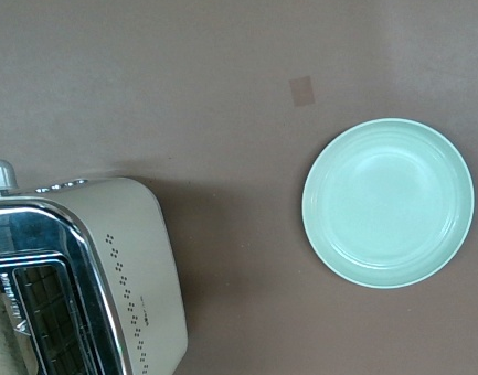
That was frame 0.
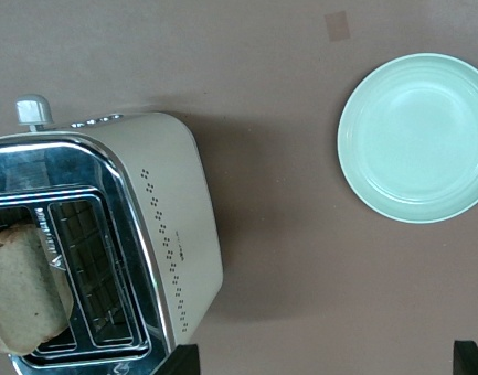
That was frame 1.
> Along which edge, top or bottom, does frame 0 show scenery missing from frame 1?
Top.
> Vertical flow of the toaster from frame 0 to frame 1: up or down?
Up.
